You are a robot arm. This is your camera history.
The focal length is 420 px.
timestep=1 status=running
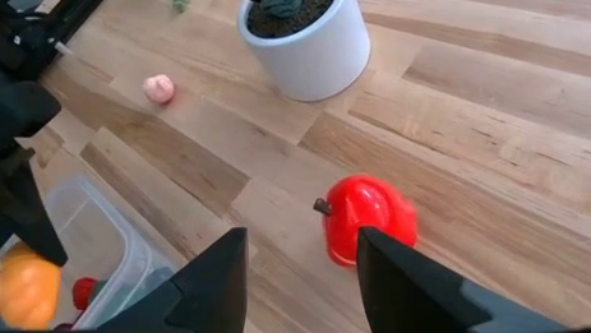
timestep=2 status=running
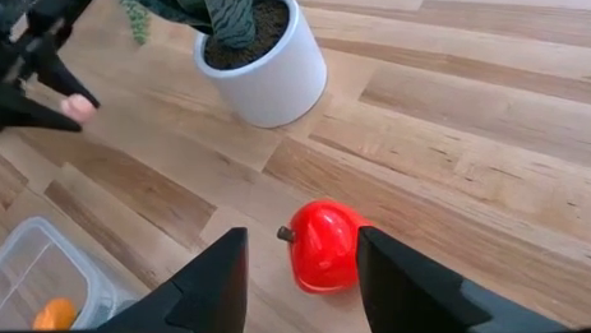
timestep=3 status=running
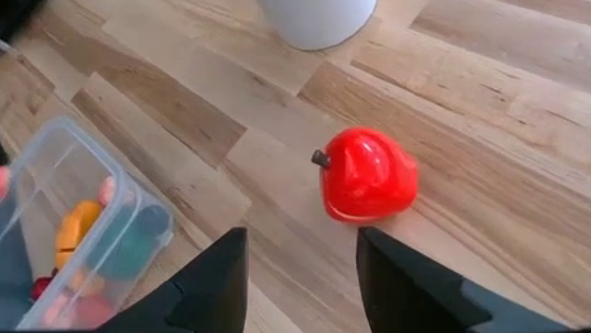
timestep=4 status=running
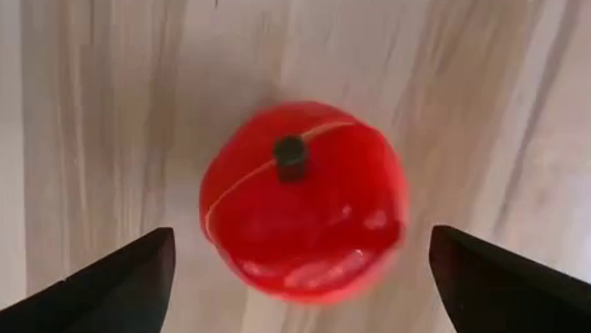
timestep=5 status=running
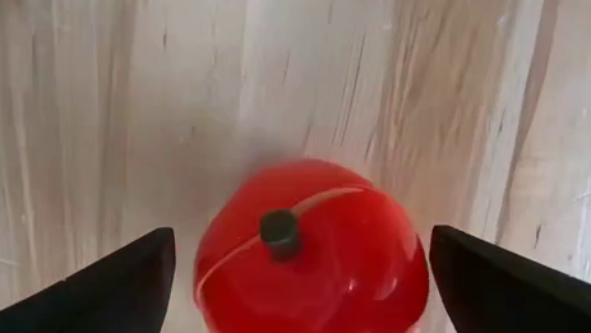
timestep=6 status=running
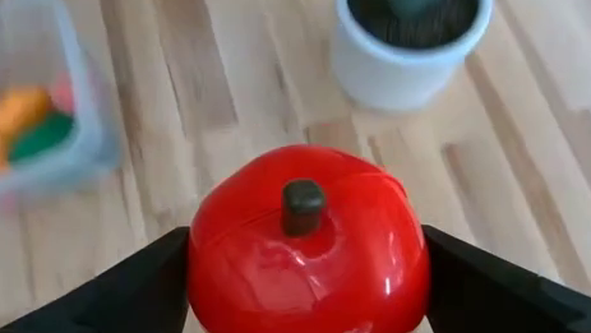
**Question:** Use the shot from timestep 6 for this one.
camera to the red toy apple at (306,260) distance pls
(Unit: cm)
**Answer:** 8.0 centimeters

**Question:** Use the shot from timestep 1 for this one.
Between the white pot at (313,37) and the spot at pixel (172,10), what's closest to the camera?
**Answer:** The white pot at (313,37)

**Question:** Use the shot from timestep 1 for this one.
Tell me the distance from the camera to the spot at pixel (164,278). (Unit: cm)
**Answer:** 31.3 centimeters

